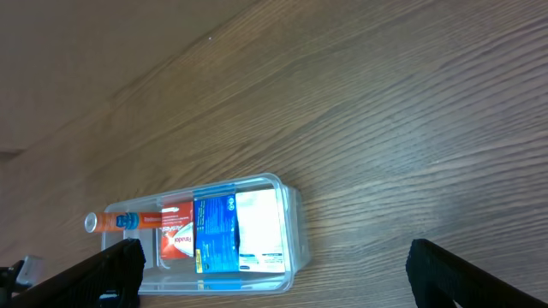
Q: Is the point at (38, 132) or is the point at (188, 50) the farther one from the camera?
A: The point at (38, 132)
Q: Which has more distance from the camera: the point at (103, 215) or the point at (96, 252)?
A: The point at (96, 252)
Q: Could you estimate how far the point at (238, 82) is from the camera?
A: 49.5 centimetres
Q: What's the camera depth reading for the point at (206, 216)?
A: 43.3 centimetres
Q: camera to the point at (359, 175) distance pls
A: 37.5 centimetres
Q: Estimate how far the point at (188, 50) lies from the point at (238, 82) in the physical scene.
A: 15.6 centimetres
